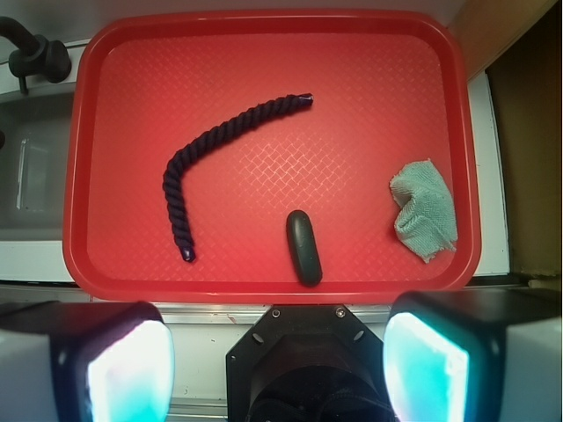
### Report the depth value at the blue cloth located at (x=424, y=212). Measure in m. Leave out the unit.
0.256

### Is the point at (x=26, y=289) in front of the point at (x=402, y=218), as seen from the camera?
No

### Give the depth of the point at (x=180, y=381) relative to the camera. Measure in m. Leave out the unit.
0.284

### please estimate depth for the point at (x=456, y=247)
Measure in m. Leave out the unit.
0.270

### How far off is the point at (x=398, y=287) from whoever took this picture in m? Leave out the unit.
0.267

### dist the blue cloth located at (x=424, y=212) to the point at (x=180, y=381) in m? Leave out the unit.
0.286

